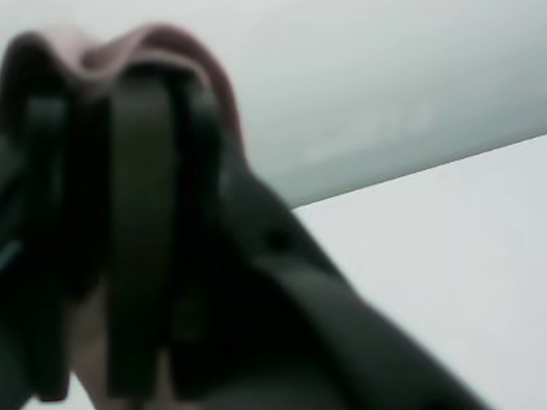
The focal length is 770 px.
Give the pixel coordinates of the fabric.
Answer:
(119,52)

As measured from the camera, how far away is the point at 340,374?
71 millimetres

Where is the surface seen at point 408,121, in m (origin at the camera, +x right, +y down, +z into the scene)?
(0.117, -0.077, 0.739)

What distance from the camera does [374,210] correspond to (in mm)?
659

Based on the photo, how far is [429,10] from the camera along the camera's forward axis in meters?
0.688

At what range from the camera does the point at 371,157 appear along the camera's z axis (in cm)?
74.2

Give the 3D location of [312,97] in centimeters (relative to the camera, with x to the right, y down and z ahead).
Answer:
(3.0, -9.3, 68.1)

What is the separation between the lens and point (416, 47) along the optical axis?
2.298 ft

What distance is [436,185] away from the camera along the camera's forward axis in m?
0.683

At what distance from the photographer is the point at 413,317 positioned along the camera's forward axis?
56.5 cm

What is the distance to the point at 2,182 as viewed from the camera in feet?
0.298
